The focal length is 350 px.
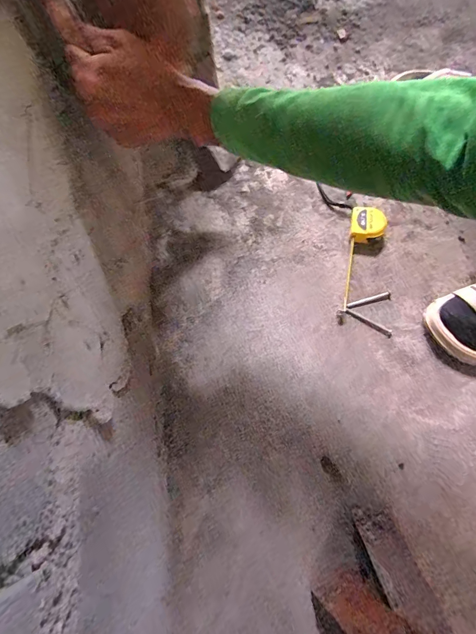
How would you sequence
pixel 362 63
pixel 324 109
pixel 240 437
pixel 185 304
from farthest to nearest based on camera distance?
pixel 362 63 → pixel 185 304 → pixel 240 437 → pixel 324 109

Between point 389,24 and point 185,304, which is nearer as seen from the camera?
point 185,304

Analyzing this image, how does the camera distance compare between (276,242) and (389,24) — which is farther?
(389,24)

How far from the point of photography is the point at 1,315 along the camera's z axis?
0.685ft

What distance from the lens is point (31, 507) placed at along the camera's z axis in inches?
8.93

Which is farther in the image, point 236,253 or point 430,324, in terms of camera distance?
point 236,253

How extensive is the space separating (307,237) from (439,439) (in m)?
0.346

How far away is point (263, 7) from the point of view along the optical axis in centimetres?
71.8

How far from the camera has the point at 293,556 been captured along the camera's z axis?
415 millimetres

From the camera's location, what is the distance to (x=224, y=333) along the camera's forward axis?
51.6 centimetres

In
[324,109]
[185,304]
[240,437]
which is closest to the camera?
[324,109]

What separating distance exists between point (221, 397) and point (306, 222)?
1.011 ft

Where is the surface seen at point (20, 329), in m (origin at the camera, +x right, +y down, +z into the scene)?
(-0.132, 0.007, 0.227)

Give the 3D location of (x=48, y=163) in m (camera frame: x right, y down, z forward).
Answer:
(-0.162, -0.133, 0.309)

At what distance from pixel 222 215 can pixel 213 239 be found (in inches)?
1.91

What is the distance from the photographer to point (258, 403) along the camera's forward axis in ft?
1.595

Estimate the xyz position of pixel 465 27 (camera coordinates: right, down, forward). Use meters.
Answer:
(0.477, -0.607, 0.659)

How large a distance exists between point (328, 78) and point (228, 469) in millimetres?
719

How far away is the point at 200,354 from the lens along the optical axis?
19.98 inches

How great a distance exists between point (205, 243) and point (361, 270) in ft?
0.823

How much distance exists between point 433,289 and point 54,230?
0.489m

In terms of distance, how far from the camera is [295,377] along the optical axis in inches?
19.37

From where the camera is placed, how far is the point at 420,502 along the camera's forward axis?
42.7cm
